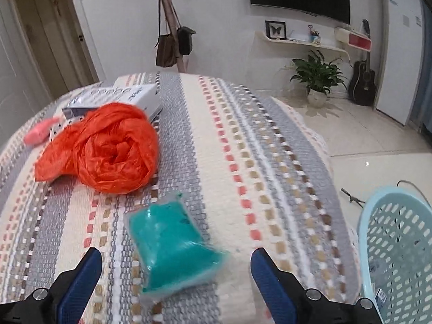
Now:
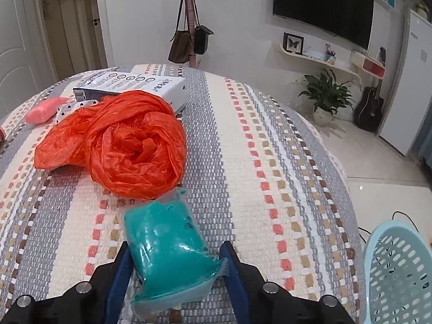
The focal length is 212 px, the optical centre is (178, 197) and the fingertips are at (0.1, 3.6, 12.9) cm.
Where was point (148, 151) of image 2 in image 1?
[123, 152]
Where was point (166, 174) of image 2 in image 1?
[140, 169]
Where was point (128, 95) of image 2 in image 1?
[105, 108]
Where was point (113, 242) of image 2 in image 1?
[103, 233]
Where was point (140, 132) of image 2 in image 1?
[116, 138]
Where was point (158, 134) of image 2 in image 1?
[131, 137]
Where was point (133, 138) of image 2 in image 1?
[109, 144]
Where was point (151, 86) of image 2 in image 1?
[127, 96]
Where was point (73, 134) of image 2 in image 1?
[65, 148]
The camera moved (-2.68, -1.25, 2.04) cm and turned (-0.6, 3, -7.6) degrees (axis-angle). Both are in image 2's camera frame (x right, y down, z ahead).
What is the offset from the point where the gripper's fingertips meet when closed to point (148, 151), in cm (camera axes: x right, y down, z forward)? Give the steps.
Same point in image 1: (123, 152)
Lens distortion: too large to triangulate
Depth ≈ 13.6 cm
Right of the camera = (x - centre x) * depth / focal length = (148 - 178) * 13.6 / 212 = -1.9 cm
Down from the camera = (y - centre y) * depth / focal length = (151 - 197) * 13.6 / 212 = -3.0 cm
From the fingertips = (right, down, depth) - fingertips = (-1.9, -3.0, 13.6) - (0.1, 3.6, 12.9) = (-2.0, -6.6, 0.7) cm
Between the fingers? no
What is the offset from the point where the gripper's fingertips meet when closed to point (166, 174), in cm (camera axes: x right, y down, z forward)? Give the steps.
Same point in image 1: (140, 169)
Lens distortion: small
Corrected for the turn = (140, 169) rotated by (0.6, -3, 7.6) degrees = (133, 161)
Disparity in x = 133 - 166 = -33 px
Pixels from centre = 133 - 178 = -45 px
Depth = (focal length * move right - pixels from centre * move ahead) / disparity = (212 * (-2.68) - (-45) * 2.04) / (-33) = (-568.16 - (-91.8)) / (-33) = -476.36 / (-33) = 14.4 cm
Right of the camera = (x - centre x) * depth / focal length = (166 - 178) * 14.4 / 212 = -0.8 cm
Down from the camera = (y - centre y) * depth / focal length = (174 - 197) * 14.4 / 212 = -1.6 cm
From the fingertips = (right, down, depth) - fingertips = (-0.8, -1.6, 14.4) - (0.1, 3.6, 12.9) = (-0.9, -5.2, 1.5) cm
Between the fingers? no
